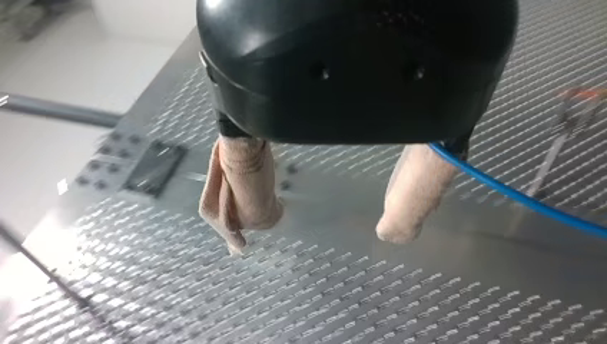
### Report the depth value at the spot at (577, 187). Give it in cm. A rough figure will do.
55

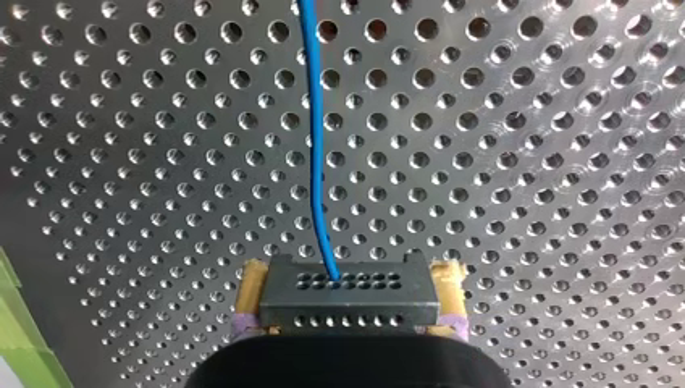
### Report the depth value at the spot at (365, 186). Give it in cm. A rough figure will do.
24

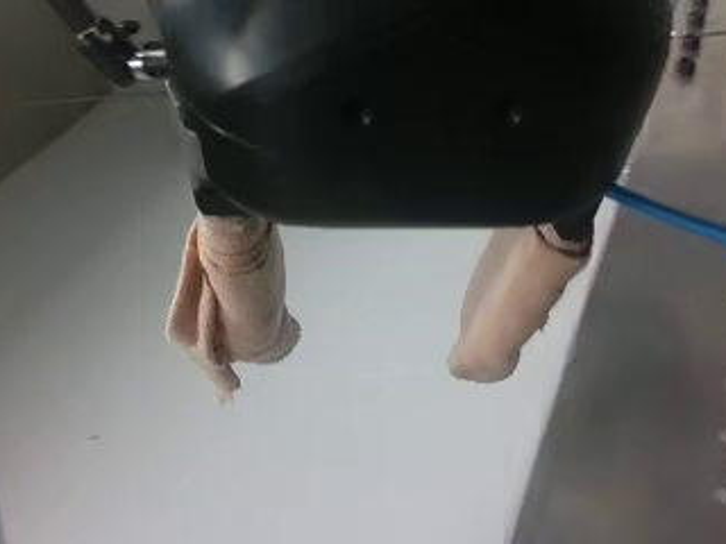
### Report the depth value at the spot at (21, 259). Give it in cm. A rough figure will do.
184

